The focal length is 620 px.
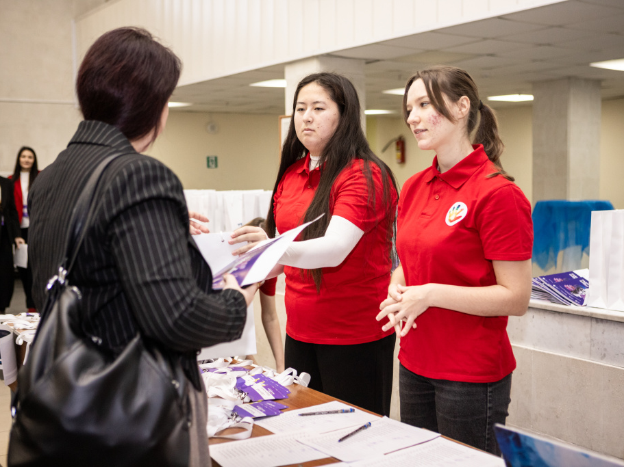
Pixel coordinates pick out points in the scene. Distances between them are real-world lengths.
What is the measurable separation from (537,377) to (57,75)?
1084 cm

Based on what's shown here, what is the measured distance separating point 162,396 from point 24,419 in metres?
0.21

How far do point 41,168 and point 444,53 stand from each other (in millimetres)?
7535

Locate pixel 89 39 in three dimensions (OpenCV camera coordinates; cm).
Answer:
(-392, -342, 1099)

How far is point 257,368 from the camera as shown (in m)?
2.08

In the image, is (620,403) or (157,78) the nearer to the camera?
(157,78)

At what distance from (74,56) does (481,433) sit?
38.9 feet

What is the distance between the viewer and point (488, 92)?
1084cm

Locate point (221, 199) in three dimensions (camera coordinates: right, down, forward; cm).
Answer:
(-82, -31, 564)

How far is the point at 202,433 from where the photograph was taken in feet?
3.73

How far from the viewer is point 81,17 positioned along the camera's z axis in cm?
1130

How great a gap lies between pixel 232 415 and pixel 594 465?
1.04 m

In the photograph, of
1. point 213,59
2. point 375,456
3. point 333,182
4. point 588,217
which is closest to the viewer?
point 375,456

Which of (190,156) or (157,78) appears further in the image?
(190,156)

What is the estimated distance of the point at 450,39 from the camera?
6.14 m

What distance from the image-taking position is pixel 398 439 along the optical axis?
4.89 feet

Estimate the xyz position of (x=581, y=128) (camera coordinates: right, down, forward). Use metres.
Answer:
(4.10, -1.59, 9.37)

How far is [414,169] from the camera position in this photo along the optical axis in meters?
15.3

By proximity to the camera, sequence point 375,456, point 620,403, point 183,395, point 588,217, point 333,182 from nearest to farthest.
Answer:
1. point 183,395
2. point 375,456
3. point 333,182
4. point 620,403
5. point 588,217

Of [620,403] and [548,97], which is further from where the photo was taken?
[548,97]

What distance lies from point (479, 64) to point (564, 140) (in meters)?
2.27

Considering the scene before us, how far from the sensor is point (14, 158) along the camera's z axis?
1097cm

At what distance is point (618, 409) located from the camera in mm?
2712
